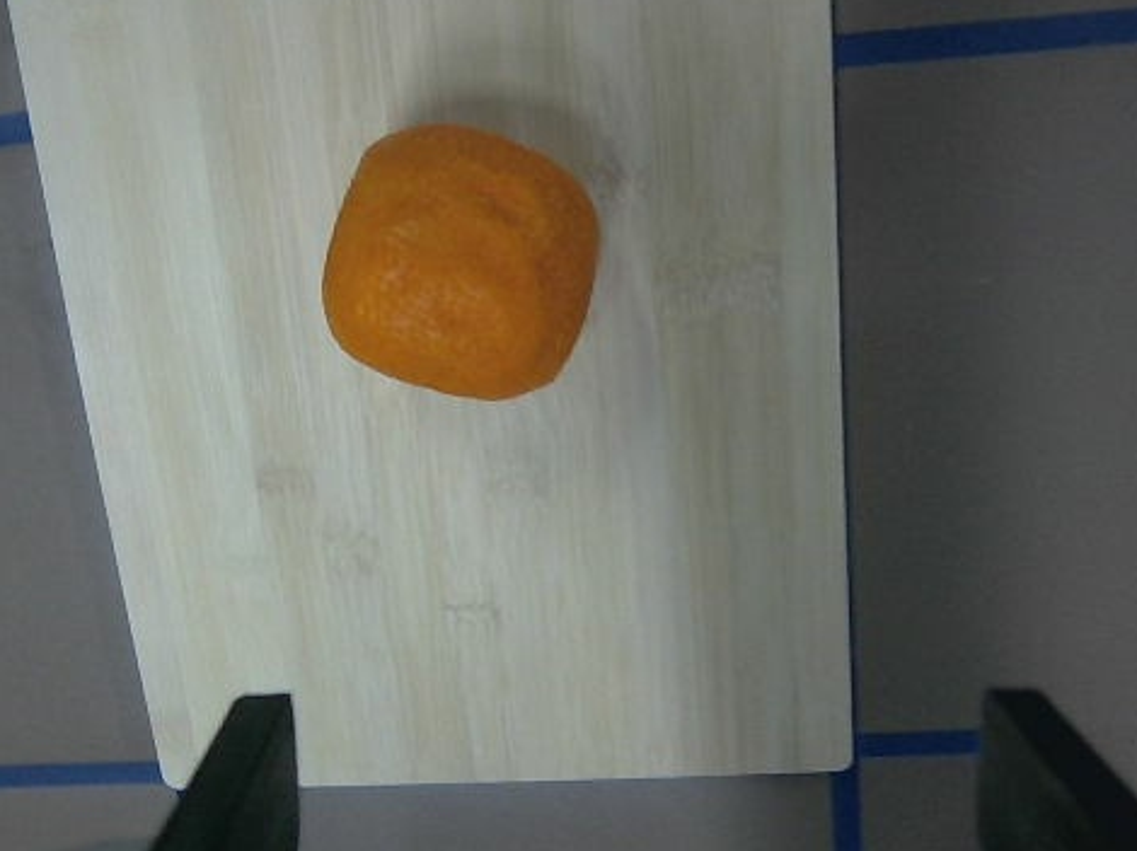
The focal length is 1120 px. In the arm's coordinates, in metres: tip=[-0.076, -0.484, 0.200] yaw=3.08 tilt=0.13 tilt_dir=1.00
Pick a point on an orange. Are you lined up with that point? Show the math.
Orange: at (463, 255)
Going straight down, the gripper lands at: (625, 357)
Offset right in the picture ≈ -0.040 m
Offset up in the picture ≈ 0.046 m
Picture right, in the arm's axes = (cos(yaw), sin(yaw)) = (cos(3.08), sin(3.08)) = (-0.998, 0.062)
Picture up, in the arm's axes = (-sin(yaw), cos(yaw)) = (-0.062, -0.998)
Move = offset right × picture right + offset up × picture up = -0.040 × (-0.998, 0.062) + 0.046 × (-0.062, -0.998) = (0.037, -0.048) m
New position = tip + move = (-0.076, -0.484) + (0.037, -0.048) = (-0.039, -0.532) m
Length of the move = √(0.037² + (-0.048)²) = 0.061 m
Lined up (within 0.02 m)? 0.061 ≥ 0.02, so no
